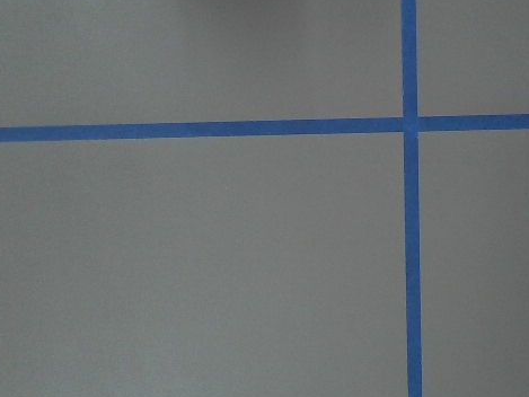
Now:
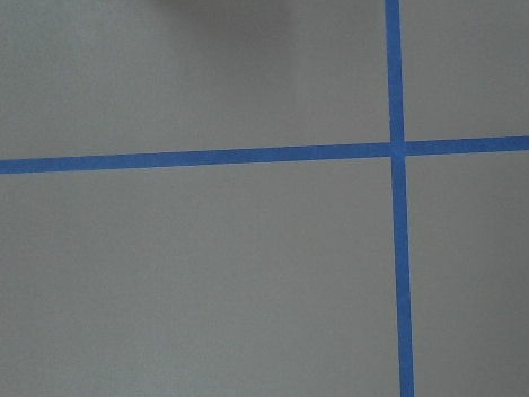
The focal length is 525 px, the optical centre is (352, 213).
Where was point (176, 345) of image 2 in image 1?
[179, 322]
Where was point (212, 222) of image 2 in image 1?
[218, 196]
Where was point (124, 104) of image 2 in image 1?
[128, 72]
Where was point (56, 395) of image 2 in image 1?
[55, 370]
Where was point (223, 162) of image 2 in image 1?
[230, 135]
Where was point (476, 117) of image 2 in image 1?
[492, 93]
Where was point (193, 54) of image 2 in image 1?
[201, 21]
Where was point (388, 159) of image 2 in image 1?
[400, 135]
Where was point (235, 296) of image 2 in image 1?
[240, 272]
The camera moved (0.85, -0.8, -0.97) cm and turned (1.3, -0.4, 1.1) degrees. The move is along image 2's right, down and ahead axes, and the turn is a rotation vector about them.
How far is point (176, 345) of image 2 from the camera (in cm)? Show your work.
Match in image 1: (179, 322)
Lens distortion: small
Without the rotation = (179, 322) rotated by (-1.3, 0.4, -1.1) degrees = (184, 338)
Shift in x = 184 - 176 = 8 px, too small to triangulate
Depth ≈ 37.0 cm
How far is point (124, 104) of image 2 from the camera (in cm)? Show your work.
Match in image 1: (128, 72)
Lens distortion: small
Without the rotation = (128, 72) rotated by (-1.3, 0.4, -1.1) degrees = (131, 89)
Shift in y = 89 - 104 = -15 px
Pixels from centre = 89 - 213 = -124 px
Depth = (focal length * move down - pixels from centre * move ahead) / shift = (525 * (-0.8) - (-124) * (-0.97)) / (-15) = (-420 - 120.28) / (-15) = -540.28 / (-15) = 36.0 cm
